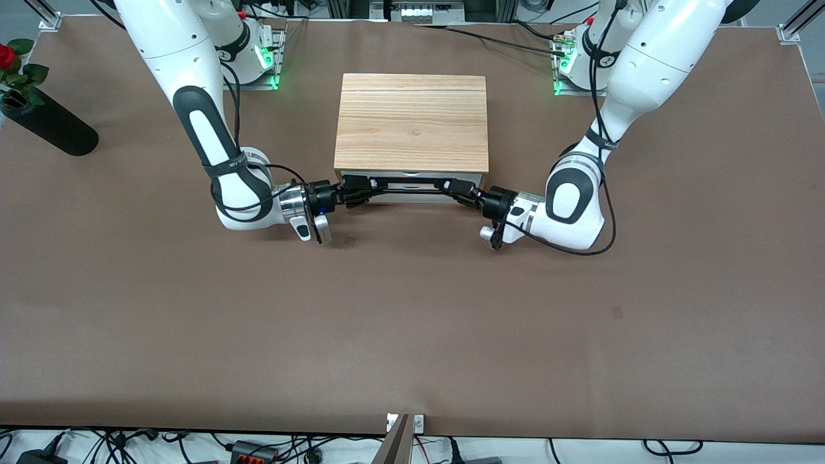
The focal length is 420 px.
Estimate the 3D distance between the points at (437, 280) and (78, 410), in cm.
89.7
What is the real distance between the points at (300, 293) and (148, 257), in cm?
41.7
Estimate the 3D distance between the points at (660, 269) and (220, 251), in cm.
114.5
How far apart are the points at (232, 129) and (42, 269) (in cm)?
60.2
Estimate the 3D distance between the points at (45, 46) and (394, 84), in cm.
117.1
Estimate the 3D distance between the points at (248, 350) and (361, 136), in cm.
58.2
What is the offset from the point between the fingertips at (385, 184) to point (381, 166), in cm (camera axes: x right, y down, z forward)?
-0.5, -3.7, -3.3
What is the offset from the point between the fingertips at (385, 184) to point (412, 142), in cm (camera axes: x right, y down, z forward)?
6.3, -9.4, -1.7
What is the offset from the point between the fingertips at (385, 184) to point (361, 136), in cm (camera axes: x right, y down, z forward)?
-5.4, -10.9, -1.3
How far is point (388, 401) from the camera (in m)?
0.982
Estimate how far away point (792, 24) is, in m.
1.316
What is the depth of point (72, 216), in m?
1.140
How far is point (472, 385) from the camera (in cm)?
99.5
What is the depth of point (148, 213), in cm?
113.9
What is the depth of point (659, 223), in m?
1.124
